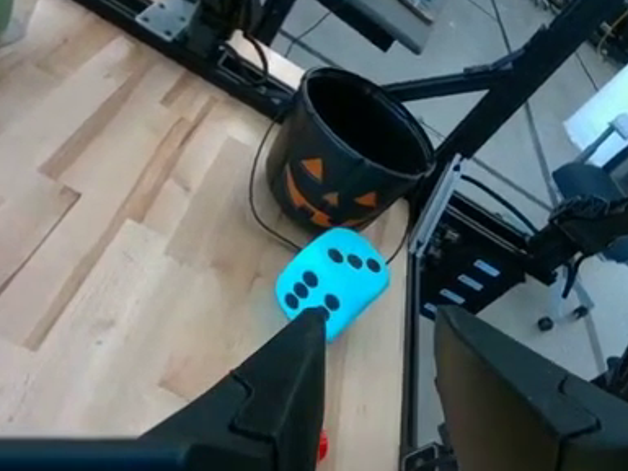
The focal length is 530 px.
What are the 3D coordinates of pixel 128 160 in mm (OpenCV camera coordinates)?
(-189, -76, 546)

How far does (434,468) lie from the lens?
1.430 ft

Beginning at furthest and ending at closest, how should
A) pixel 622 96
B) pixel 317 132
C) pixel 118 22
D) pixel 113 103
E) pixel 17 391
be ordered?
pixel 622 96 → pixel 118 22 → pixel 113 103 → pixel 317 132 → pixel 17 391

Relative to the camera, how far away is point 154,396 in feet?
1.337

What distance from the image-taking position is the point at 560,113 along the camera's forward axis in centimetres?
471.2

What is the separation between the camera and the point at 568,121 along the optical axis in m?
4.572

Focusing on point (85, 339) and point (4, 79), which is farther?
point (4, 79)

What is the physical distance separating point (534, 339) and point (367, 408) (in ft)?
6.779

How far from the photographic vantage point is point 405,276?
2.178 feet

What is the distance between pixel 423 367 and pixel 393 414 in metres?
0.085

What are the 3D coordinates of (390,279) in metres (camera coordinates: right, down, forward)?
(0.095, 0.054, 0.646)

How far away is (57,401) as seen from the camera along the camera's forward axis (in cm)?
37.1

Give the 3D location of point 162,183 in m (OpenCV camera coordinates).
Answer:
(-0.155, -0.054, 0.551)

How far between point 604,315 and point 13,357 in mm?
3055

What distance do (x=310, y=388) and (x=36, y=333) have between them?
374 millimetres

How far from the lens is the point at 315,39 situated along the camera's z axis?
112.21 inches

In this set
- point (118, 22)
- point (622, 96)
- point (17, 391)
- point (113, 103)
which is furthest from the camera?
point (622, 96)

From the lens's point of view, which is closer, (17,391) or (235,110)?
(17,391)

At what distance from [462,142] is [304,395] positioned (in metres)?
0.682

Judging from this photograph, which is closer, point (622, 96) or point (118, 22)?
point (118, 22)

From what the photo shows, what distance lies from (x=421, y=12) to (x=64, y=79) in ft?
2.835

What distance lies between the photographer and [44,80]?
0.556m

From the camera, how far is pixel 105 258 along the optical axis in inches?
18.16
